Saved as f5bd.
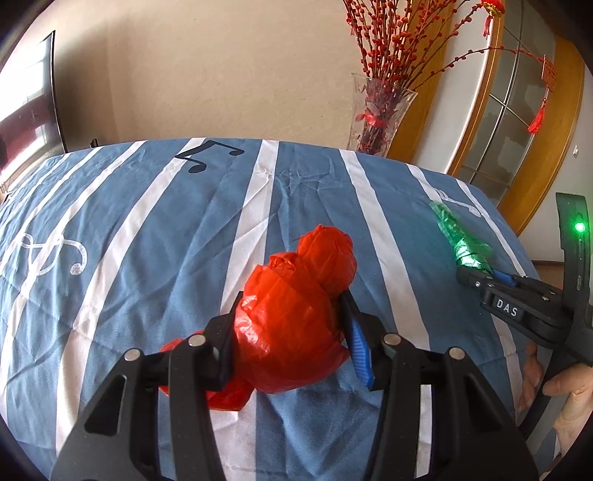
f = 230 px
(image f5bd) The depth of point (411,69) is 29.1 centimeters.
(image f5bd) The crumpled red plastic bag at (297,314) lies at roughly 8.7 centimeters from the camera.
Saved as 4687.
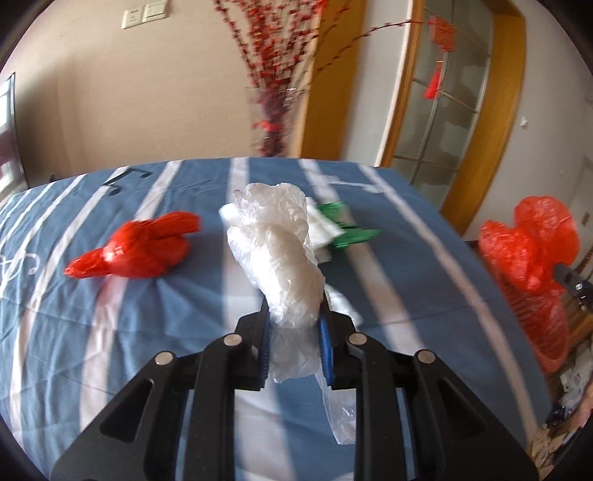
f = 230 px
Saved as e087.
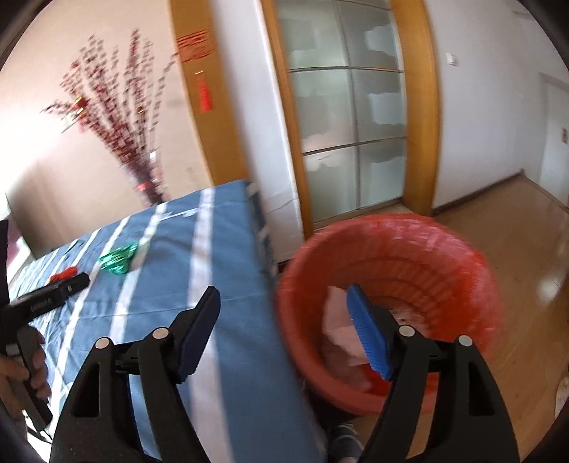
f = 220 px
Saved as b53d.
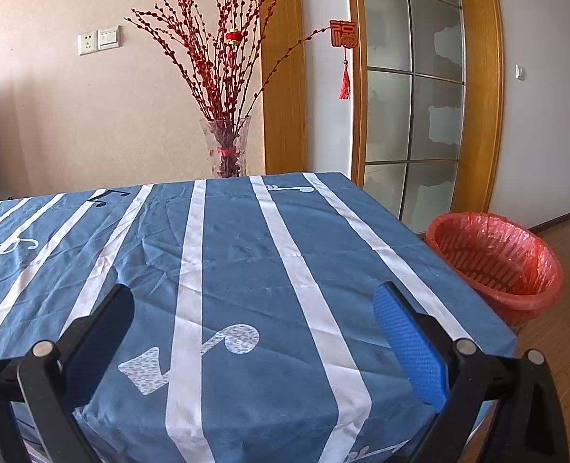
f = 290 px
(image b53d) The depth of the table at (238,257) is 38.4 centimeters.
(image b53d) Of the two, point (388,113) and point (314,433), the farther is point (388,113).
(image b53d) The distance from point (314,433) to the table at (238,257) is 24.5 centimeters.
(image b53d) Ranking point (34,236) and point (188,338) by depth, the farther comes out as point (34,236).
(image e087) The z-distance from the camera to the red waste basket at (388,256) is 33.9 centimeters.
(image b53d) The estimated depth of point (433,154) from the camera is 158.9 centimeters.
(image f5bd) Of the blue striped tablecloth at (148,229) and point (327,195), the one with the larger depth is point (327,195).
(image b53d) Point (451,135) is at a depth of 155.8 centimeters.
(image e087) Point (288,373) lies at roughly 15.7 centimeters from the camera.
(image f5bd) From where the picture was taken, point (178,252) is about 17.7 centimeters away.
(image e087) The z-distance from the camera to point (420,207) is 142.2 centimeters.
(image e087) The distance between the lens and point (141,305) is 23.6 centimeters.
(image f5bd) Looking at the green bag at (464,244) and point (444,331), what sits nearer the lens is point (444,331).
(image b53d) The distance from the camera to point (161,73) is 84.4 centimeters.
